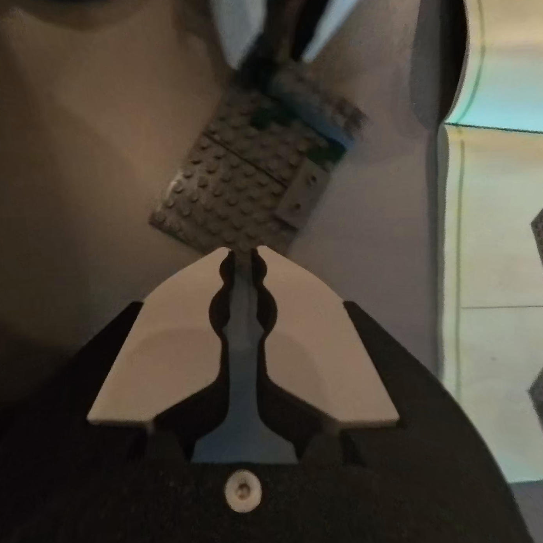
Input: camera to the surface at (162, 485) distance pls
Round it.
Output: 0.05 meters or so.
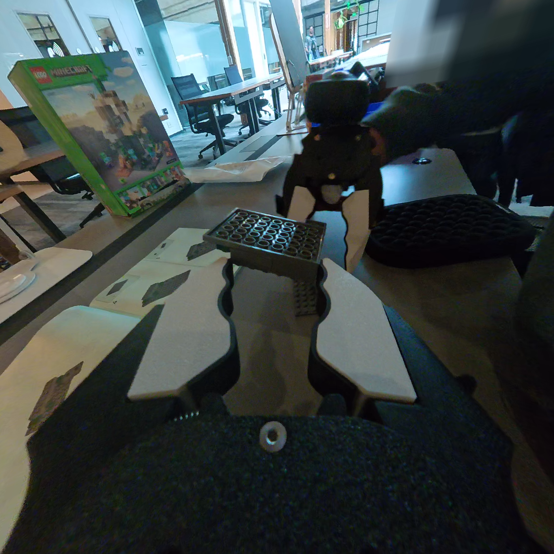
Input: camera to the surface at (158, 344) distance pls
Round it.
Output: 0.07 meters or so.
